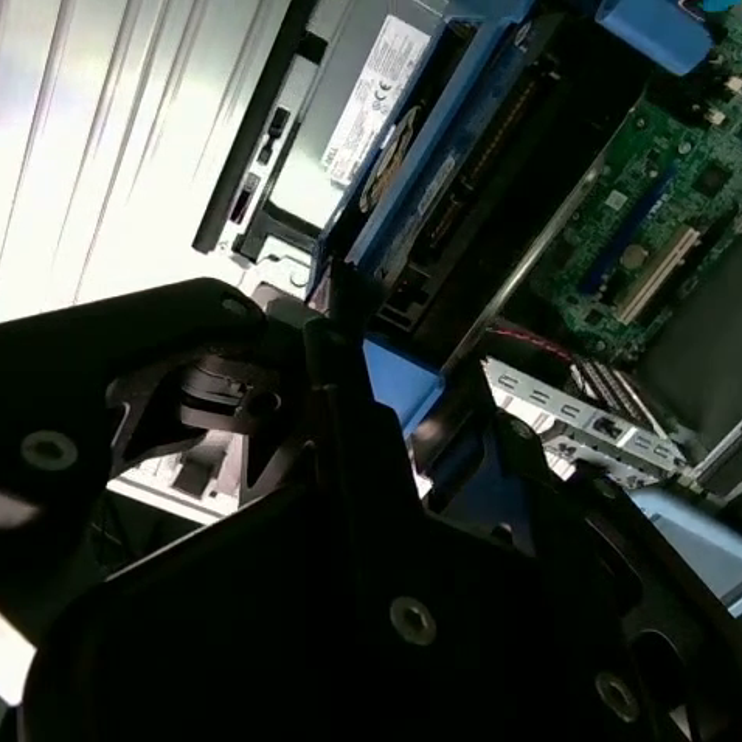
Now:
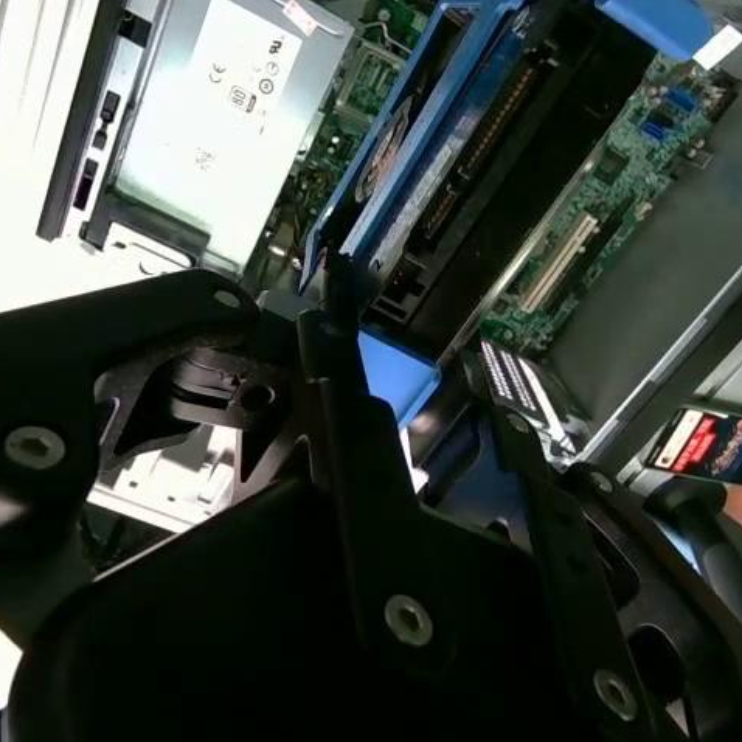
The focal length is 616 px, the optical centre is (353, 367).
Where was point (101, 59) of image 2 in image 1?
[276, 76]
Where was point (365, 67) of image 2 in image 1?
hidden
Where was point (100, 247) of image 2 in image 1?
[253, 260]
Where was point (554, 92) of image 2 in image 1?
moved
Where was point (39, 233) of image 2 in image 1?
[195, 245]
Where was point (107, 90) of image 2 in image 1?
[278, 107]
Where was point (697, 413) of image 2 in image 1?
out of view
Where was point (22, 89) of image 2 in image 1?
[136, 103]
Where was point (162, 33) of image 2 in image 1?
[333, 51]
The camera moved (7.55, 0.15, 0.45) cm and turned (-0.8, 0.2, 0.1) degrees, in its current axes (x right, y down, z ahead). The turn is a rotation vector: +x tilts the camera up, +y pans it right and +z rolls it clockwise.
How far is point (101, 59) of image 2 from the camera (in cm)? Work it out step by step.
In image 1: (276, 76)
Lens distortion: small
Corrected for the turn = (276, 76) rotated by (0.8, -0.2, -0.1) degrees = (273, 65)
Disparity in x = 273 - 101 = 172 px
Pixels from centre = 273 - 353 = -80 px
Depth = (focal length × move right - pixels from centre × move ahead) / disparity = (616 × 7.55 - (-80) × 0.45) / 172 = (4650.8 - (-36)) / 172 = 4686.8 / 172 = 27.2 cm
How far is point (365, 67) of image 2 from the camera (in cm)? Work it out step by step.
In image 1: hidden, so can't triangulate
Depth by eye ≈ 40.5 cm
